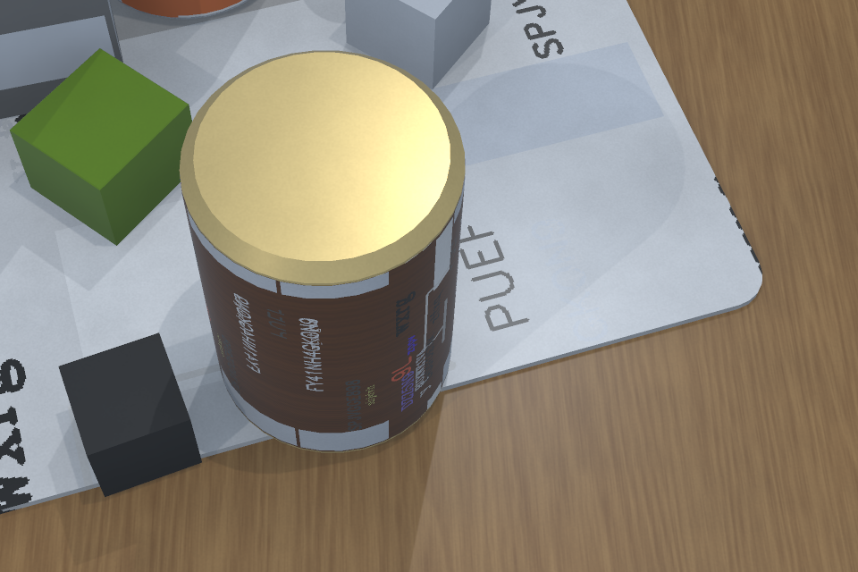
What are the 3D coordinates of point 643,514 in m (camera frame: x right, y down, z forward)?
(0.066, 0.070, 0.445)

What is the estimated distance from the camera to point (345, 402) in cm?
41.6

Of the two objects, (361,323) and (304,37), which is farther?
(304,37)

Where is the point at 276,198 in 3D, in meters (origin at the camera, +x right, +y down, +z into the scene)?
(-0.038, -0.022, 0.365)

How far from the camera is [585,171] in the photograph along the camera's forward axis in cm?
50.7

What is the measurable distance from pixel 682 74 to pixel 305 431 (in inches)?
8.01

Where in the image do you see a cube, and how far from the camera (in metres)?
[130, 414], 0.421 metres

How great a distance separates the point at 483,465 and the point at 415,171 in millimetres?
120

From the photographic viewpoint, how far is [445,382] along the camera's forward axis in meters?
0.46

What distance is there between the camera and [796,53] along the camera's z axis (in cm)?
54.0

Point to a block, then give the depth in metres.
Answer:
(105,145), 0.466 metres

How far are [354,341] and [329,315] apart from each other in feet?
0.06

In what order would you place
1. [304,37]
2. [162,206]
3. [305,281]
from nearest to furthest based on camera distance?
[305,281]
[162,206]
[304,37]

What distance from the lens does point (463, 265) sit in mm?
486

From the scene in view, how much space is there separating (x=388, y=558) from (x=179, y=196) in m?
0.15

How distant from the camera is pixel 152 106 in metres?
0.47

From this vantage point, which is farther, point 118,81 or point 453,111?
point 453,111

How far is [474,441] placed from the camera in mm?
456

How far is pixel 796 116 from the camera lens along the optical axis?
0.52 m
